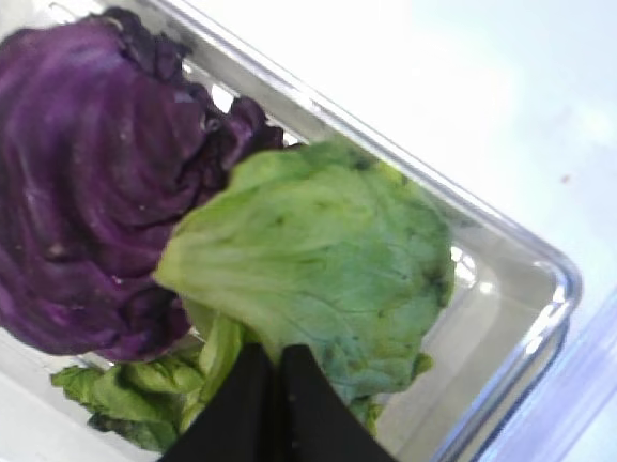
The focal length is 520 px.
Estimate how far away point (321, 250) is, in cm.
11.7
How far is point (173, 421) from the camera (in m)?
0.173
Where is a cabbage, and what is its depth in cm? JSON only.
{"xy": [80, 147], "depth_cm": 14.4}
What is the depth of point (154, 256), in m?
0.146
